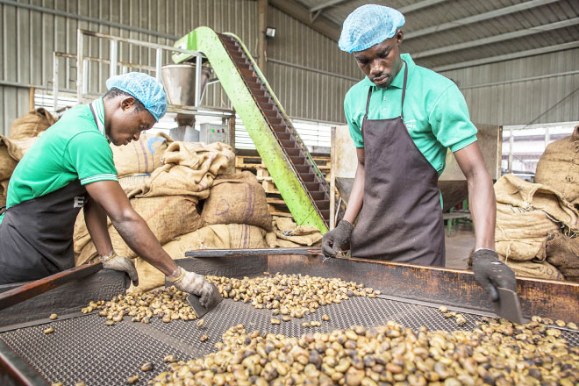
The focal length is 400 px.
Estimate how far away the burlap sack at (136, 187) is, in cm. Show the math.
Opposite edges: (121, 186), (150, 177)
True span ≈ 26.5 cm
Span in the image = √((150 − 121)² + (186 − 177)²) = 30 px
Distance from the camera = focal length × true span ÷ span in the image = 400 × 26.5 ÷ 30 = 353.3 cm
